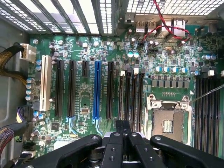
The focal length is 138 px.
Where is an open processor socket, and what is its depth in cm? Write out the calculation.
Position in the image: (169, 120)
Edge pixels: (145, 118), (191, 120)
Size in pixels = sqrt((191 - 145)**2 + (120 - 118)**2) = 46 px
Actual size ~ 7.6 cm
Depth = focal length * actual size / size in pixels = 138 * 7.6 / 46 = 22.8 cm
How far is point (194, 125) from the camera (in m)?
0.223
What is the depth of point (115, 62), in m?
0.226
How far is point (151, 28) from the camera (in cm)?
21.0
